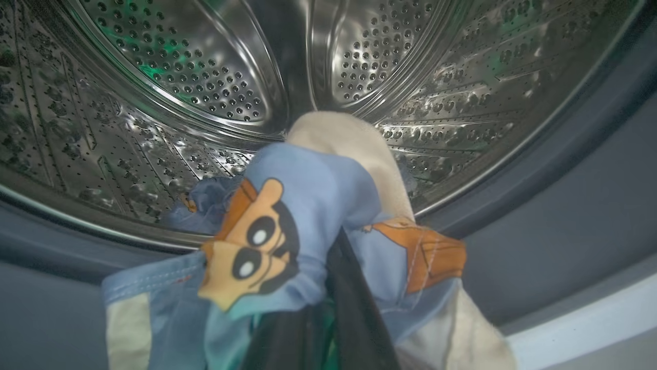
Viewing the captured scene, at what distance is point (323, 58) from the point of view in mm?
357

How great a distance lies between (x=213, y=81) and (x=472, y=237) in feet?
1.248

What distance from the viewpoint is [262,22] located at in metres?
0.314

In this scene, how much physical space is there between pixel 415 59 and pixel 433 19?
0.057 meters

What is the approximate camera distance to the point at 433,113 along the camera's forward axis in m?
0.347

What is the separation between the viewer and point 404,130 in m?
0.373

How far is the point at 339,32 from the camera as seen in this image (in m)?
0.345

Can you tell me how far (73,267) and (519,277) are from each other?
223 mm

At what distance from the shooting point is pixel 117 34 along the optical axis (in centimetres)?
31.1

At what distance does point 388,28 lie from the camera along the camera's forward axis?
14.05 inches

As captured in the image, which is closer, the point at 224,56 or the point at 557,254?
the point at 557,254

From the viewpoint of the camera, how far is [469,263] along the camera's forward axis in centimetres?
13.8

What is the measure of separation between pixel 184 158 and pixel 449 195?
13.39 inches

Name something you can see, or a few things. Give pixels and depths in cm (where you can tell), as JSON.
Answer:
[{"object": "grey seal", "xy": [564, 215], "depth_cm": 11.3}, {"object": "steel drum", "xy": [179, 77], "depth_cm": 36.0}, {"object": "clothes", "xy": [302, 200]}]

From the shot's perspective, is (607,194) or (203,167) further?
(203,167)

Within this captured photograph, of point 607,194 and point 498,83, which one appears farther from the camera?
point 498,83

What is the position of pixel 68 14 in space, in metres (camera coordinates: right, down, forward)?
(-0.310, -0.195, 0.283)

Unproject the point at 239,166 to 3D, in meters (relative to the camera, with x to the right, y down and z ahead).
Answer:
(-0.135, -0.017, 0.391)
